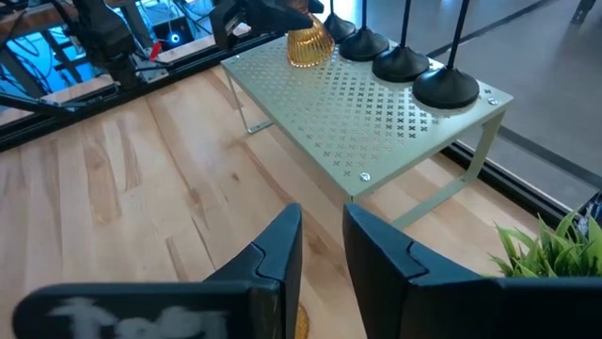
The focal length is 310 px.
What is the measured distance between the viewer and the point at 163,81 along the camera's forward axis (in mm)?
700

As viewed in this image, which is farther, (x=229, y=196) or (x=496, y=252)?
(x=229, y=196)

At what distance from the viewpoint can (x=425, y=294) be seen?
54mm

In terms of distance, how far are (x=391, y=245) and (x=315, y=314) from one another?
0.290m

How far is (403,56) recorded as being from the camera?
0.360 meters

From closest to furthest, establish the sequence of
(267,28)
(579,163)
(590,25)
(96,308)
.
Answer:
(96,308)
(267,28)
(579,163)
(590,25)

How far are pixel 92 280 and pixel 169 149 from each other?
0.790 feet

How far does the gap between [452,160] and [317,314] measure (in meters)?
0.291

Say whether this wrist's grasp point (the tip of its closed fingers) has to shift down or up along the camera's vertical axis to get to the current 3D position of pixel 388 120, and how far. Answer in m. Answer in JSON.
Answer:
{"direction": "up", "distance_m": 0.070}

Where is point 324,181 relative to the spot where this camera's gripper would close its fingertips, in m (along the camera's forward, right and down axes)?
(0.344, 0.029, -0.001)

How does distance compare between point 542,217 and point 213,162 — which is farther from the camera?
point 213,162

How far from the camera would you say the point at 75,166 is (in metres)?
0.549

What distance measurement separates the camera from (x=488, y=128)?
1.166 ft

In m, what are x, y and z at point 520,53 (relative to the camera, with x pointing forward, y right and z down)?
(2.070, 1.531, -0.793)

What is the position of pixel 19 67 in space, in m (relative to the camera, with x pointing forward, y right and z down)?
(1.376, -1.258, -0.462)

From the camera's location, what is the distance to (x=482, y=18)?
2457 mm

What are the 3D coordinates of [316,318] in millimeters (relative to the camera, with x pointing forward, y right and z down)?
(326, 21, 159)

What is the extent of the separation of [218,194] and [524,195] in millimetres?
409

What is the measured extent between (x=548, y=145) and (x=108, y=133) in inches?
73.50

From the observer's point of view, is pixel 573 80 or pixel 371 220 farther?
pixel 573 80

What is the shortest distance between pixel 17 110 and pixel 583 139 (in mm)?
2217

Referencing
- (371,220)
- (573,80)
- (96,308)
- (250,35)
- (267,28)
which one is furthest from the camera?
(573,80)

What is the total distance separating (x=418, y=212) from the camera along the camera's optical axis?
39.6 centimetres

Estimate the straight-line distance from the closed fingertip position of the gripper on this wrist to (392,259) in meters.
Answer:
0.043

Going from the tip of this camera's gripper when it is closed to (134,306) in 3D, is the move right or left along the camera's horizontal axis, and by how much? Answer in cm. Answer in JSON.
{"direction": "left", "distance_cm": 2.8}

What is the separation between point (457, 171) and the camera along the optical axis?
43.0 centimetres

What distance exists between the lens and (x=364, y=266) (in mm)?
84
